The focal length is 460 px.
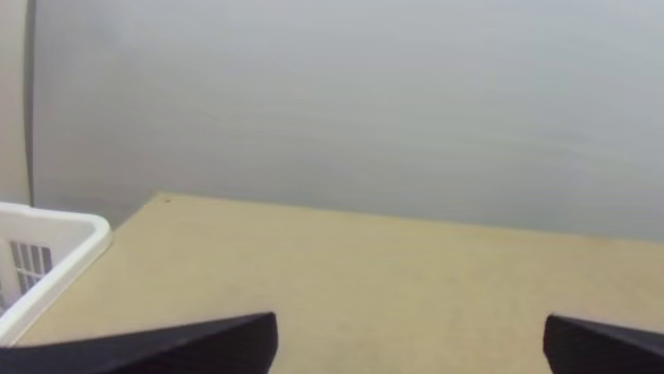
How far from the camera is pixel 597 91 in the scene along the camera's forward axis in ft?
2.02

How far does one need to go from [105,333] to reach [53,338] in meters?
0.04

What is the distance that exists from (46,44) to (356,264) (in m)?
0.68

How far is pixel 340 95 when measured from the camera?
0.65m

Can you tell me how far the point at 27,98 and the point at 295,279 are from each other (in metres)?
0.68

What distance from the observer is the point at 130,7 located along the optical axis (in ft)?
2.09

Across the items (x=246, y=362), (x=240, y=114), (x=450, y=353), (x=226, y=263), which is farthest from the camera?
(x=240, y=114)

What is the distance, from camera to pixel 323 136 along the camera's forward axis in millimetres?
673

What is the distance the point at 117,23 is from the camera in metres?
0.65

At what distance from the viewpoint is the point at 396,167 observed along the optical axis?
2.227 ft

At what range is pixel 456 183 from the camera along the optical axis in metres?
0.68

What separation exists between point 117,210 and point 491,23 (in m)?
0.68

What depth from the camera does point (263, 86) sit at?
25.90 inches

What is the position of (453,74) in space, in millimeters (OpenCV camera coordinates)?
(171, -165, 631)

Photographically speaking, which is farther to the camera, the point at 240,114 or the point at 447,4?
the point at 240,114

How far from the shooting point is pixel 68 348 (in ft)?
0.19

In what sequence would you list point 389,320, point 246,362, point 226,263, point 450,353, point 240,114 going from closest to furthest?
1. point 246,362
2. point 450,353
3. point 389,320
4. point 226,263
5. point 240,114

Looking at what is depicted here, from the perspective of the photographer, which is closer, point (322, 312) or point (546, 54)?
point (322, 312)

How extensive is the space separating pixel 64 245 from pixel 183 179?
27.5 centimetres

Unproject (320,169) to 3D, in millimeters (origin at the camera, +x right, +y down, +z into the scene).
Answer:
(-17, -26, 688)

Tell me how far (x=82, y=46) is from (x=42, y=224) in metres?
0.35

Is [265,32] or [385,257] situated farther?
[265,32]

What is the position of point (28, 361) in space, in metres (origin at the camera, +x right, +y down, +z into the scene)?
(-0.043, 0.023, 0.050)
